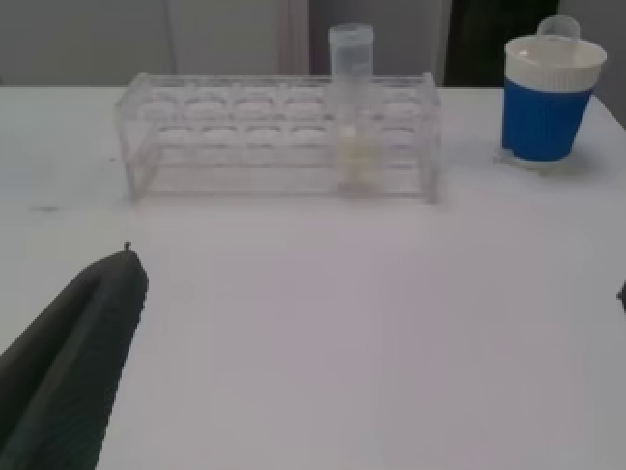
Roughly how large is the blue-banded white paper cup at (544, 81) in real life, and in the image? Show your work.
Physical size: about 11.6 cm
Endpoints: (515, 159), (568, 18)
Size in the image = sqrt((568 - 515)^2 + (159 - 18)^2) = 151 px
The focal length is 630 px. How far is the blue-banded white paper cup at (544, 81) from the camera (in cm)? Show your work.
Depth = focal length * physical size / size in the image = 630 * 11.6 / 151 = 48.4 cm
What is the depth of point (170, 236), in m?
0.452
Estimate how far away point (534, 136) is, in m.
0.512
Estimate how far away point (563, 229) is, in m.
0.455
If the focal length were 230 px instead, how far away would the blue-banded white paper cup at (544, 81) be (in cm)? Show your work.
Depth = focal length * physical size / size in the image = 230 * 11.6 / 151 = 17.7 cm
